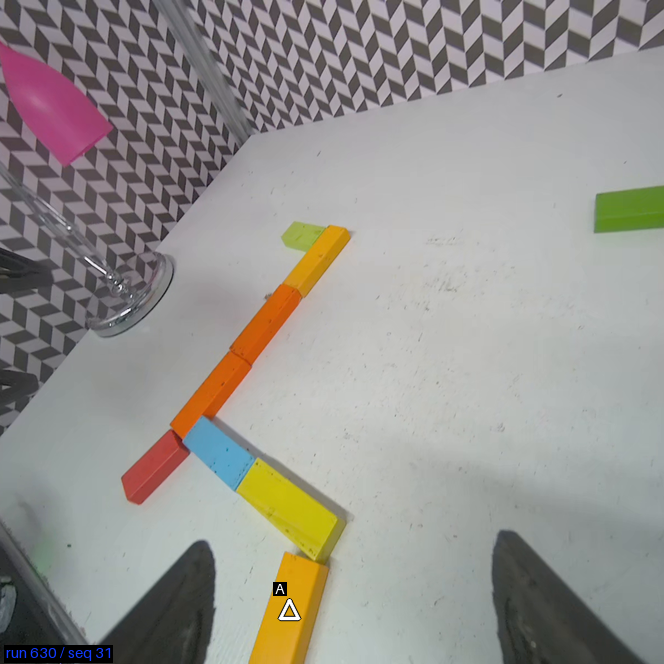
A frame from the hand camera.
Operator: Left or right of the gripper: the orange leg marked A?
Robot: Left.
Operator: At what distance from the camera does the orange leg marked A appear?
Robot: 22.1cm.
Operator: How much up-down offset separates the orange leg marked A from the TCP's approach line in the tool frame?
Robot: Down: 14.2cm.
